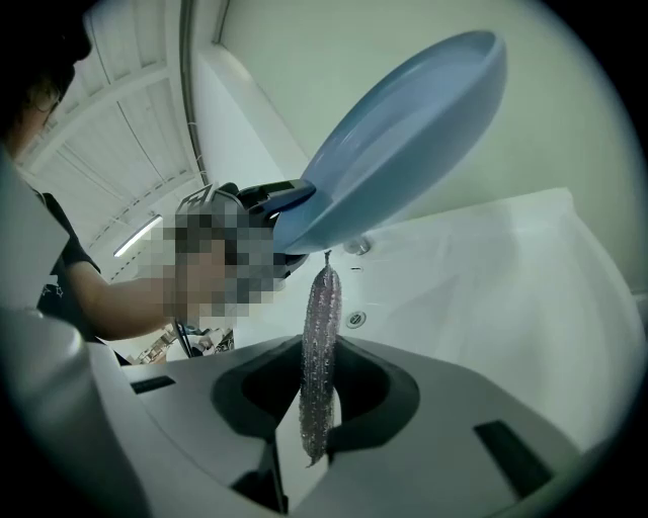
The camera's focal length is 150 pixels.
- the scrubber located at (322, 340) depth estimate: 0.093 metres
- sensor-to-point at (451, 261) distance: 0.248 metres
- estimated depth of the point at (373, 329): 0.377 metres
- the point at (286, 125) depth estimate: 0.599 metres
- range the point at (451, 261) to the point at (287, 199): 0.316 metres
